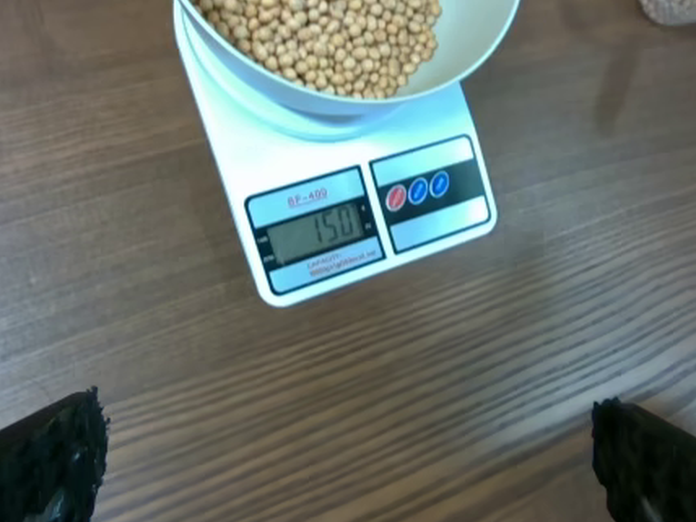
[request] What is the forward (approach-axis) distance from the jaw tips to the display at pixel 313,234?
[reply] 7.5 inches
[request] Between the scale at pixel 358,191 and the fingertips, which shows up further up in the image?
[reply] the scale at pixel 358,191
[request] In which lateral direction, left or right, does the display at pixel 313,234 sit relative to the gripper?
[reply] left
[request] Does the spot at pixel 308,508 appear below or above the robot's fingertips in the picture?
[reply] below
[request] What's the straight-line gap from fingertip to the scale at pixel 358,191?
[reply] 8.3 inches
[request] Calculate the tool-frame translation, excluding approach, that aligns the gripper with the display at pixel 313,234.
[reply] left by 1.1 inches, down by 2.1 inches
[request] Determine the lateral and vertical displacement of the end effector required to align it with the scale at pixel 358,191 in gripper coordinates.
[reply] left by 0.1 inches, down by 1.4 inches
